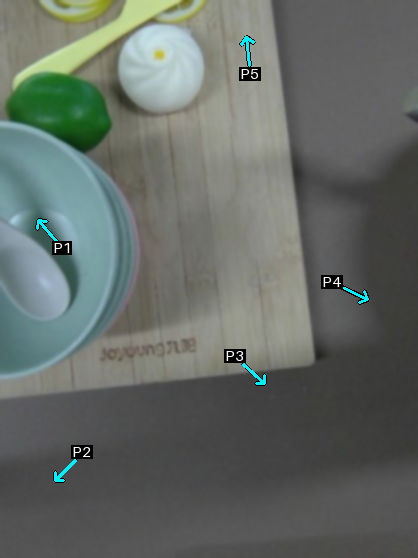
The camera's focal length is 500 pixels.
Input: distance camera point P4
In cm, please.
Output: Roughly 37.8 centimetres.
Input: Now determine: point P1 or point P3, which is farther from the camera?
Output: Point P3 is deeper.
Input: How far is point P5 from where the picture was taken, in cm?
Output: I'd estimate 35.8 centimetres.
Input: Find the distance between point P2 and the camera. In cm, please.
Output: Approximately 38.1 centimetres.
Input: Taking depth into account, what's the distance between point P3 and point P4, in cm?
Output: Approximately 9.9 centimetres.
